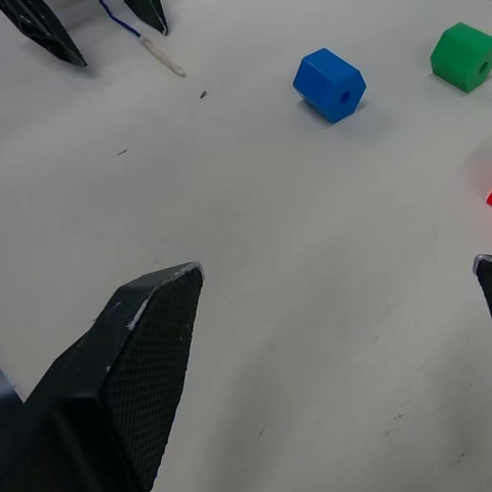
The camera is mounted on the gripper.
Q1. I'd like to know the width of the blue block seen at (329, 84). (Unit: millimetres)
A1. 40

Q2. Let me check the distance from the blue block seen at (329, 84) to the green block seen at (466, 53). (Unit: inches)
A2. 3.4

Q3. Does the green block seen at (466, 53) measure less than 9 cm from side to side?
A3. Yes.

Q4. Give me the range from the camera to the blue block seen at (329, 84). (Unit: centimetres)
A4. 21.3

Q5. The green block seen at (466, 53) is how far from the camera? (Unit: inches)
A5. 9.1

